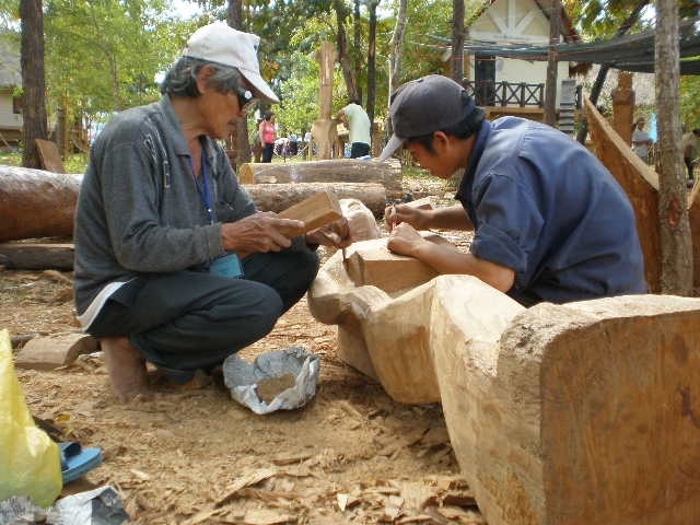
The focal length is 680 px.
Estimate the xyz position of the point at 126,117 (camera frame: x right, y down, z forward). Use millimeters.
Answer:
(-828, -537, 2529)

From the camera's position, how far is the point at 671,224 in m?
4.34

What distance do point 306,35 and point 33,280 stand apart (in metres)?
18.5

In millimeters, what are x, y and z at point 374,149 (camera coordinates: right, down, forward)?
(735, -3382, 20406)

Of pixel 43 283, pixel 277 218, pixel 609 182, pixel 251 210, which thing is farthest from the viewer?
pixel 43 283

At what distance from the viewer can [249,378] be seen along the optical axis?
262cm

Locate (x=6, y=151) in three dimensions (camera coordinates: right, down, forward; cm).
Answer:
(-1283, -414, 2547)

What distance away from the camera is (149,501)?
1.79m

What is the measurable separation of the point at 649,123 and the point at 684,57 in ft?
52.6

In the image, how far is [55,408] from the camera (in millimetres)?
2504

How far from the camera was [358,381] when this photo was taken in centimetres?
293

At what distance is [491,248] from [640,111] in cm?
2499

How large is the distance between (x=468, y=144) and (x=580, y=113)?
2118cm

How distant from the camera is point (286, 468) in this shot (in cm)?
200

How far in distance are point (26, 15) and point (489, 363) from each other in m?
8.87

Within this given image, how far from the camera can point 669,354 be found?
1.30m

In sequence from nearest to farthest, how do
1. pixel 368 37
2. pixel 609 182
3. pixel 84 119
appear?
pixel 609 182 → pixel 368 37 → pixel 84 119

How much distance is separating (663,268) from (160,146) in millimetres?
3405

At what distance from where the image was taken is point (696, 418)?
1.35m

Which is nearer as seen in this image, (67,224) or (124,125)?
(124,125)

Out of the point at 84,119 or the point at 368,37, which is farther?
the point at 84,119

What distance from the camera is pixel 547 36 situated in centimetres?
2566

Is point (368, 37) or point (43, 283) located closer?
point (43, 283)
